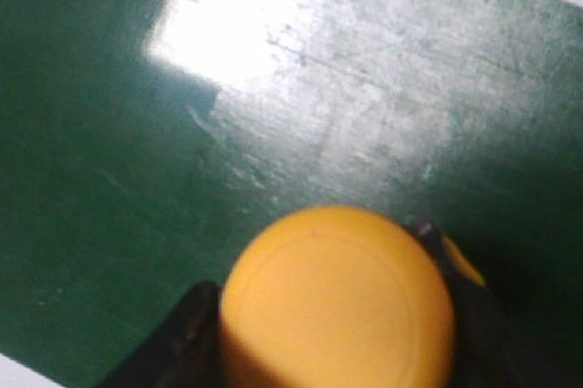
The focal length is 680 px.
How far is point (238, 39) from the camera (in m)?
0.185
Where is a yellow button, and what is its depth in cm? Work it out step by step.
Location: (338, 313)
Opposite edges: (222, 335), (453, 335)
Size in pixels = 453 - 222 = 231 px
Physical size ~ 3.3 cm
Distance = focal length * physical size / size in pixels = 680 * 3.3 / 231 = 9.7 cm
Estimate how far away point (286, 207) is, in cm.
18.2
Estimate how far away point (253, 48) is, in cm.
18.4
